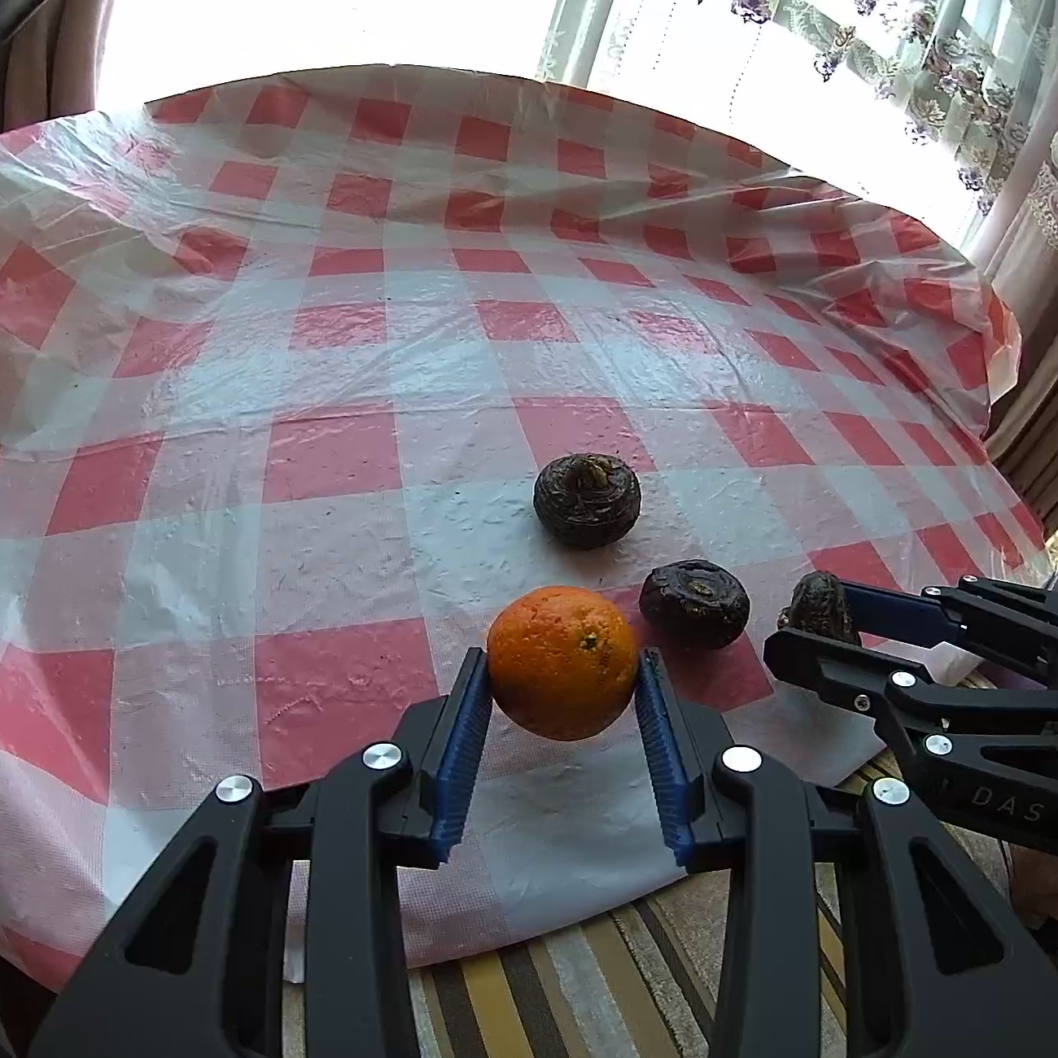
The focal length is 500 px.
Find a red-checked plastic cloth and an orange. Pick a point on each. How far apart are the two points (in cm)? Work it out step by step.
Red-checked plastic cloth: pixel (253, 358), depth: about 21.6 cm
Orange: pixel (561, 648), depth: about 10.7 cm
Gap across the image: about 20.4 cm
Depth gap = 21.6 - 10.7 = 10.9 cm
Distance = sqrt(gap across the image^2 + depth gap^2) = sqrt(20.4^2 + 10.9^2) = 23.1 cm
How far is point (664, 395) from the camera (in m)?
0.272
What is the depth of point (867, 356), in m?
0.458
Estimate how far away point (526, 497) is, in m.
0.198
